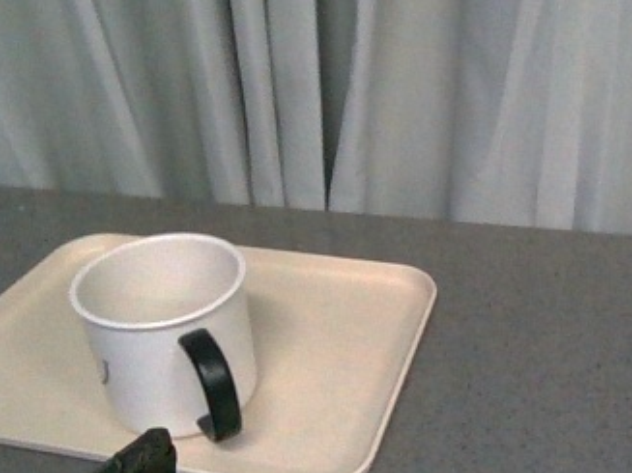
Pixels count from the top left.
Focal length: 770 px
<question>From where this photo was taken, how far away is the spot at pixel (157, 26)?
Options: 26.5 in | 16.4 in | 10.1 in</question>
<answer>26.5 in</answer>
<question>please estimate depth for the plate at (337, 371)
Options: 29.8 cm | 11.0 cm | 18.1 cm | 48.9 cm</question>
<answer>48.9 cm</answer>
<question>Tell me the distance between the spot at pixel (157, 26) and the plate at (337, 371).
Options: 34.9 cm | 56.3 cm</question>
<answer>34.9 cm</answer>
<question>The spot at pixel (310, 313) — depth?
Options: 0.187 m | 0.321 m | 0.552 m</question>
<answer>0.552 m</answer>
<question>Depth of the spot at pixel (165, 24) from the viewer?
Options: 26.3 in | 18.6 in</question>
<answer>26.3 in</answer>
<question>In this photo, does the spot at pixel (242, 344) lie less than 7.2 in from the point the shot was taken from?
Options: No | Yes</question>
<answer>No</answer>
